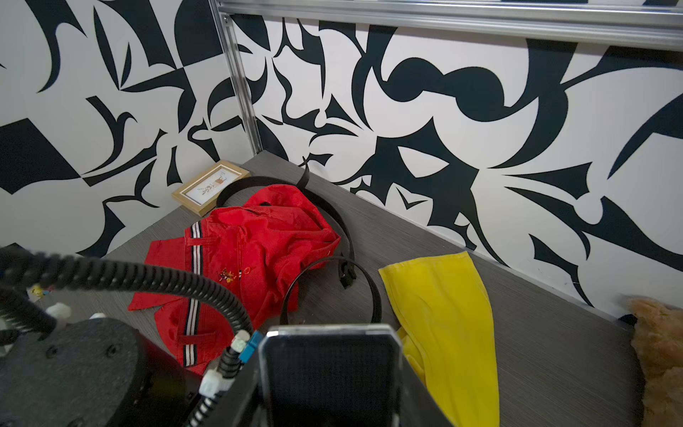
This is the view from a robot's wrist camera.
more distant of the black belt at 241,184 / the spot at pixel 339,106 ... The black belt at 241,184.
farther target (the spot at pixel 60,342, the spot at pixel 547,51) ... The spot at pixel 547,51.
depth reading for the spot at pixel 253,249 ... 44.9 cm.
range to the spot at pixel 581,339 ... 42.7 cm.
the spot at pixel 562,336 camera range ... 43.1 cm.
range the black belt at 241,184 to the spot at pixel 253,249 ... 34.2 cm.
